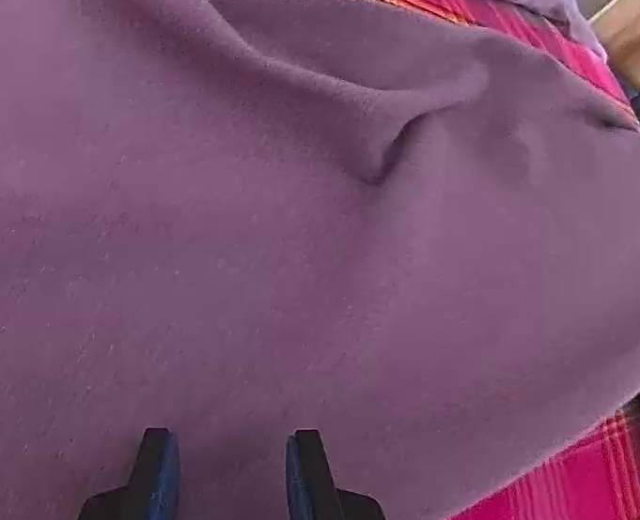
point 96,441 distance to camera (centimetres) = 11.0
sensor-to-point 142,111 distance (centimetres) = 14.9
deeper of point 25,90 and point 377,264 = point 377,264
